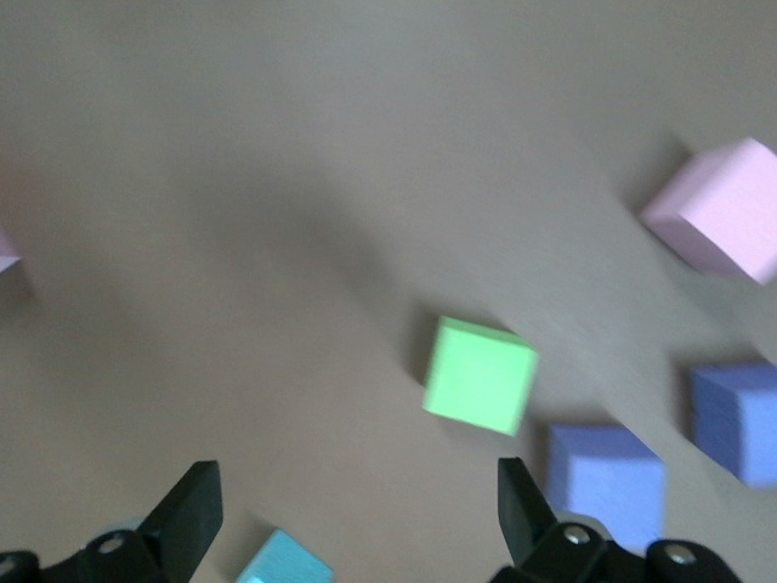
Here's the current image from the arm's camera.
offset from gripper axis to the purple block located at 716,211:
Right 210 mm, up 95 mm
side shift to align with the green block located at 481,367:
Right 71 mm
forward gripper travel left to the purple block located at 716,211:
129 mm
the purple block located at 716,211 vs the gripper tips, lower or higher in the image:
Higher
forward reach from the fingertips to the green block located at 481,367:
144 mm
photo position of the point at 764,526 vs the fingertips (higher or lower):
Lower
